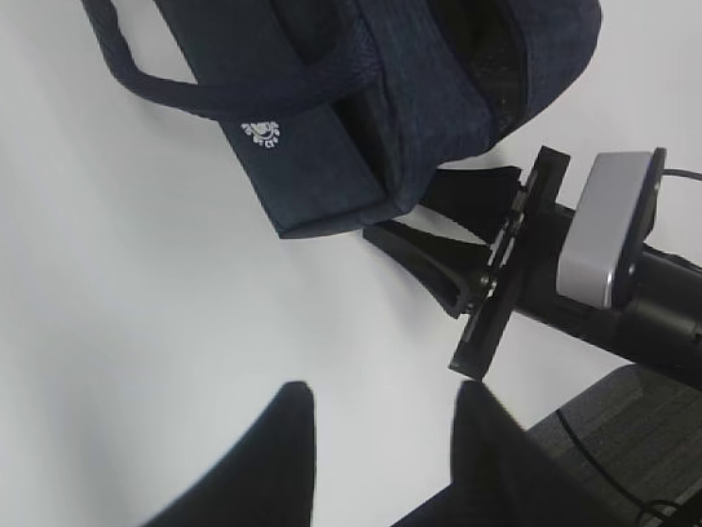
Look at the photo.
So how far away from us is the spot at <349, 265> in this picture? 37.4 centimeters
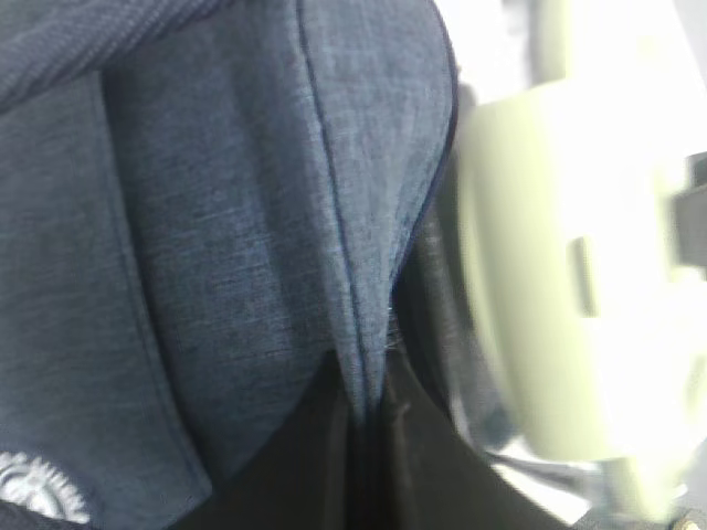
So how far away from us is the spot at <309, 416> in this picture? 8.9 centimeters
